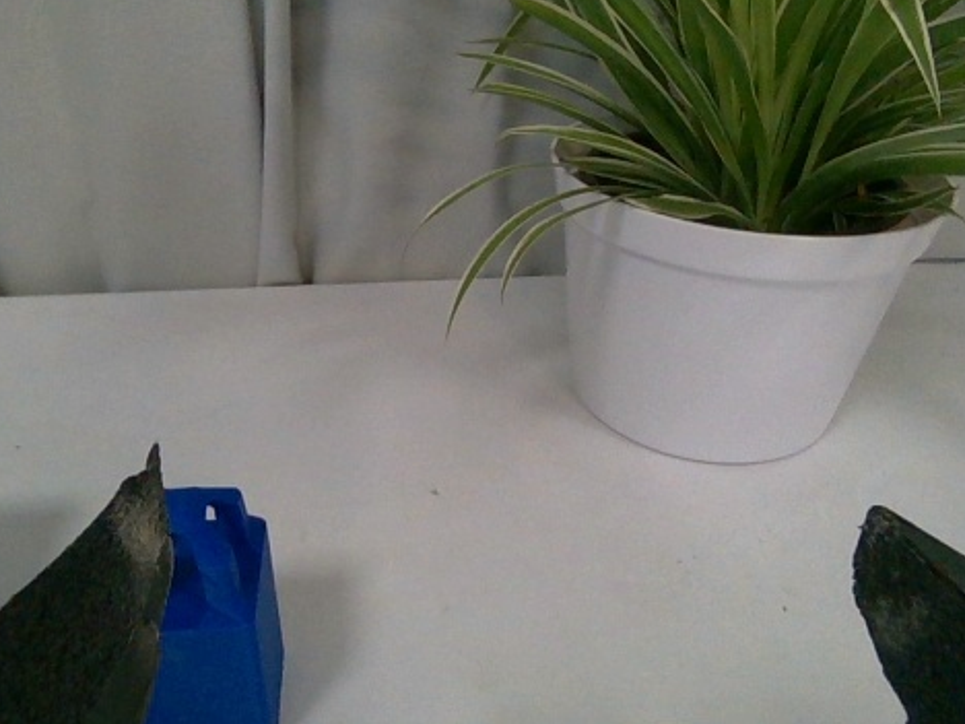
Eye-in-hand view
Along the gripper's pointing direction, would the leafy green striped plant lie beyond a 40 cm advance? -> no
Along the gripper's pointing direction, would the round white pot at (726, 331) lie beyond a 10 cm advance? -> yes
Which way should you move, and how far in each direction, so you point directly at the leafy green striped plant? Measure in cm. Use signs: + is left and up. -> -11.9, 1.8
On which side, left or right, of the fingers is the round white pot? -> right
